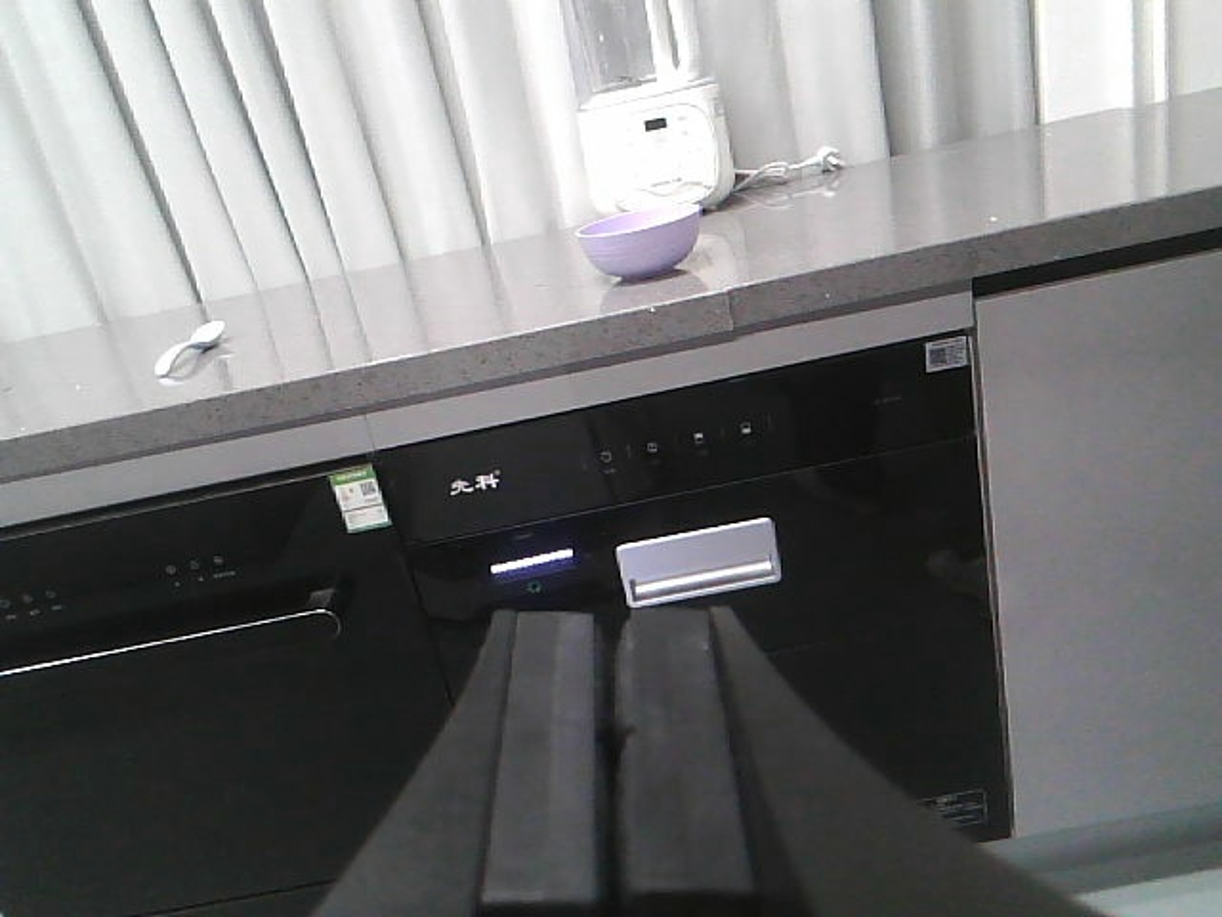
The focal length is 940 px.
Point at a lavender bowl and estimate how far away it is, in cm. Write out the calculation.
Pixel: (642, 243)
Edges: (586, 254), (697, 234)
Size in the image = √((697 − 586)² + (254 − 234)²) = 113 px
Real size ≈ 11.6 cm
Depth = focal length × real size / size in the image = 940 × 11.6 / 113 = 96.5 cm
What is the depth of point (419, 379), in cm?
90.2
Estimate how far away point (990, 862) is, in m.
0.067
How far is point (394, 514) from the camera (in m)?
0.960
